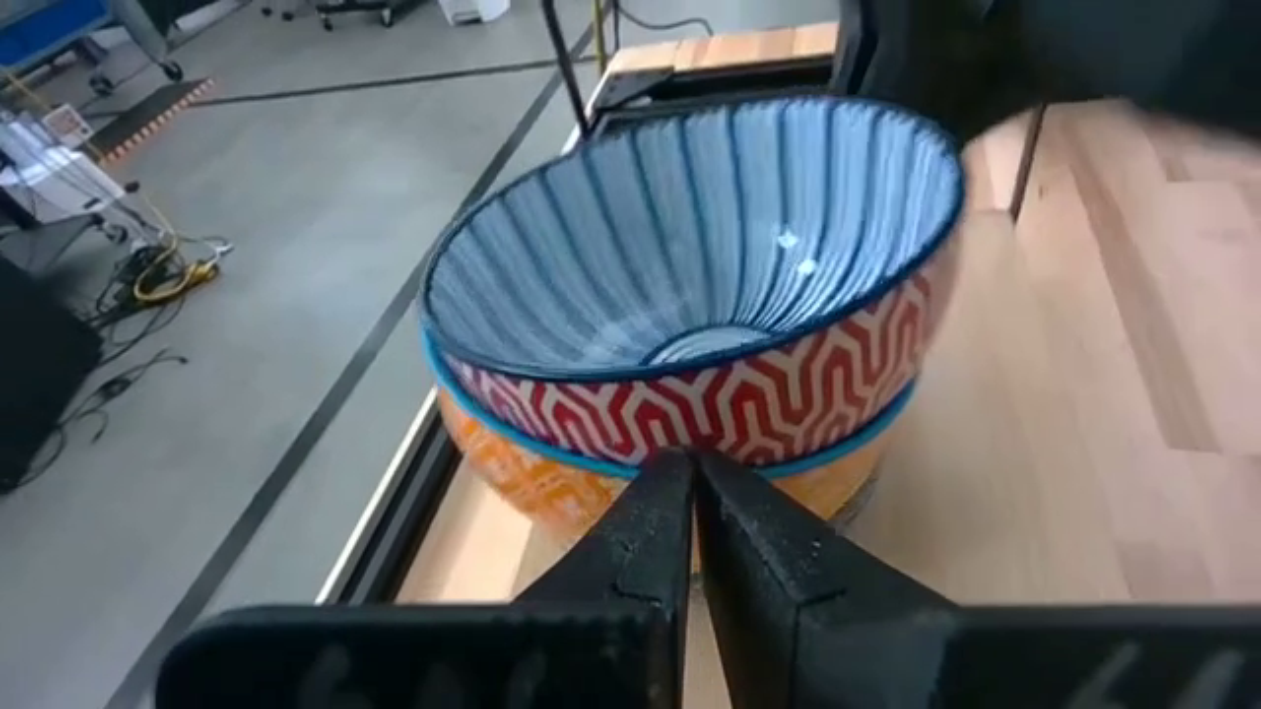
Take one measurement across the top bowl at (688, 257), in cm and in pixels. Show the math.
True size ≈ 11.2 cm
Opposite edges: (424, 280), (950, 280)
Size in pixels = 950 - 424 = 526 px
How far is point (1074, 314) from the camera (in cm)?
30.9
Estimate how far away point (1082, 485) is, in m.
0.213
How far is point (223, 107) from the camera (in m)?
3.418
